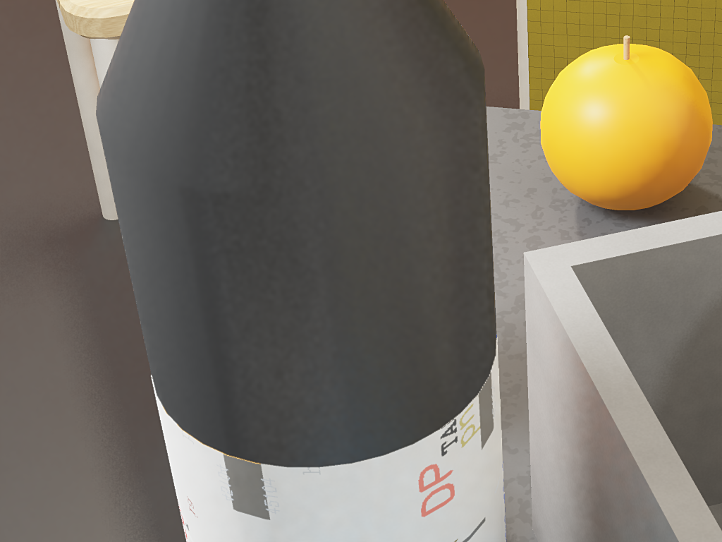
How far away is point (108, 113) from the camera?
359mm

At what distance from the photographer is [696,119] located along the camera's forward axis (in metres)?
0.683

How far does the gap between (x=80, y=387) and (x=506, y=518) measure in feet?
3.786

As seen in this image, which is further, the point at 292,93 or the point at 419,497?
the point at 419,497

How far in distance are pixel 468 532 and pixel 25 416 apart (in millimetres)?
1288

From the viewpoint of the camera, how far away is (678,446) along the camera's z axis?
549mm

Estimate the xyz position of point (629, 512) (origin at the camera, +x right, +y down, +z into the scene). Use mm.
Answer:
(72, 65, 442)

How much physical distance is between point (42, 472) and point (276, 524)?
1228 mm

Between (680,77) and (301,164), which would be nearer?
(301,164)

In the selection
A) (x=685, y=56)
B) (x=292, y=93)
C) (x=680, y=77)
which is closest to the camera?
(x=292, y=93)

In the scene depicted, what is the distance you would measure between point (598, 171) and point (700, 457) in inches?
6.55

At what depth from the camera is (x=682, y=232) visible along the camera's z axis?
502 millimetres

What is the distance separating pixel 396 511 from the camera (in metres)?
0.397

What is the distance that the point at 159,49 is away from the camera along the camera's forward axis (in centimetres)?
34.2

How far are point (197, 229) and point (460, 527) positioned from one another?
115 mm

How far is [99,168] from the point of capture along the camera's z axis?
73.73 inches

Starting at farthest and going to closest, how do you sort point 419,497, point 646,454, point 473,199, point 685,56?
point 685,56 → point 646,454 → point 419,497 → point 473,199

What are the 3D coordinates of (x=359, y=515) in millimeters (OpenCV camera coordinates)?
(0, 58, 394)

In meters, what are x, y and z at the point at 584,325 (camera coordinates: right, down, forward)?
(0.064, 0.016, 0.471)

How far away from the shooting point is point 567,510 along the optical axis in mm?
513

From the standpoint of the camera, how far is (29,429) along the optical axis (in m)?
1.636

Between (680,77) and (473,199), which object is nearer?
(473,199)
